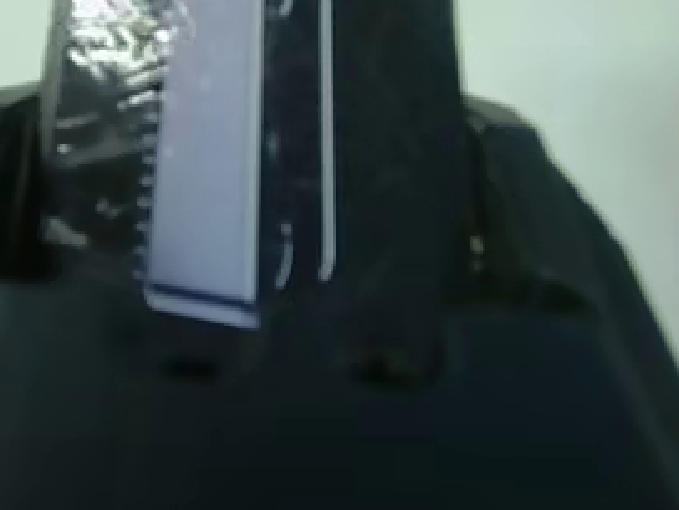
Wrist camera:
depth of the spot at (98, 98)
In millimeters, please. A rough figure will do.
90 millimeters

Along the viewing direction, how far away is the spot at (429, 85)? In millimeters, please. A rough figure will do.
92 millimeters

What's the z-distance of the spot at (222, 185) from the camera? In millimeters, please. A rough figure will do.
87 millimeters

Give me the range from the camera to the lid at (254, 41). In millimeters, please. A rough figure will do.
92 millimeters

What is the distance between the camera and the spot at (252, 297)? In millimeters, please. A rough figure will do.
84 millimeters

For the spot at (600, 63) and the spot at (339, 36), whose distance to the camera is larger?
the spot at (600, 63)

